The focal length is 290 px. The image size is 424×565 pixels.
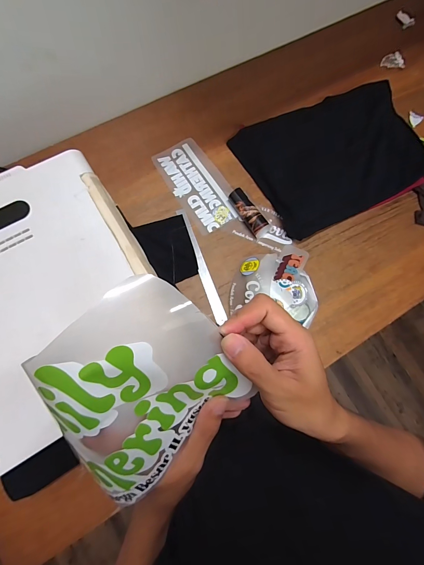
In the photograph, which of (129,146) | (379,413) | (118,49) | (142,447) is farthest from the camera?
(379,413)

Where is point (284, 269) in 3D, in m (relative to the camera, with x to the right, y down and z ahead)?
(0.181, -0.032, 0.725)

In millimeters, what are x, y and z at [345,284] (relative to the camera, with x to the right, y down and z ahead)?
(354, 6, 772)

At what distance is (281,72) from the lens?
90.6 cm

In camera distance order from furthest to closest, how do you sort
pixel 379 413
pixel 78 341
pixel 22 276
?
1. pixel 379 413
2. pixel 22 276
3. pixel 78 341

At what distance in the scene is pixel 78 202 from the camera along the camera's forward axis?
0.592 meters

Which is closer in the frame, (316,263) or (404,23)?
(316,263)

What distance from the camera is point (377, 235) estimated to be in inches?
31.94

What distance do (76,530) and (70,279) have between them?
0.541 meters

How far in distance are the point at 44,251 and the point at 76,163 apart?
0.200 m

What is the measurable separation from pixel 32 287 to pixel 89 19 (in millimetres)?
592

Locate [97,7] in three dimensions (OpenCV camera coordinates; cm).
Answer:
(-24.8, -59.9, 63.2)

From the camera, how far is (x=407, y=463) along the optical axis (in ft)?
0.995

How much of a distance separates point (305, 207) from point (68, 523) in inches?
36.46

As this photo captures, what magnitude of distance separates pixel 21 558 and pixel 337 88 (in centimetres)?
147.8

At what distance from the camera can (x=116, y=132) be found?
2.792ft

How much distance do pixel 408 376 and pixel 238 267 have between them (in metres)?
1.332

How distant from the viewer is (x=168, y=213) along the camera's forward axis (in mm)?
788

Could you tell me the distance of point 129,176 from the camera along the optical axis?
820 mm

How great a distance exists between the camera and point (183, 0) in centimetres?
73.6

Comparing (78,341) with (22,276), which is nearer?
(78,341)

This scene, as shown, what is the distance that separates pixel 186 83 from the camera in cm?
85.9

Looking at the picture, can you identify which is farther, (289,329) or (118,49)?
(118,49)
